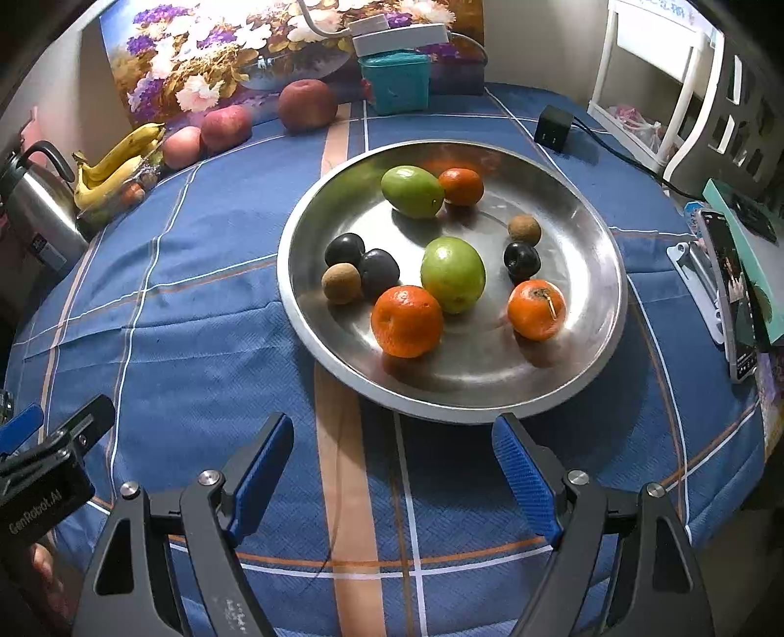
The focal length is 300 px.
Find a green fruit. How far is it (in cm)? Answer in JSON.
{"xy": [453, 268], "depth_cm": 15.6}
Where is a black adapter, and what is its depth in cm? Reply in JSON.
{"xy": [553, 125], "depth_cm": 23.3}
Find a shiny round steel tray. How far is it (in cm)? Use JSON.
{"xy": [483, 372], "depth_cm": 16.4}
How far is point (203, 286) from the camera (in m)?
0.211
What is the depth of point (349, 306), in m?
0.187
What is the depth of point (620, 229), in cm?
20.3
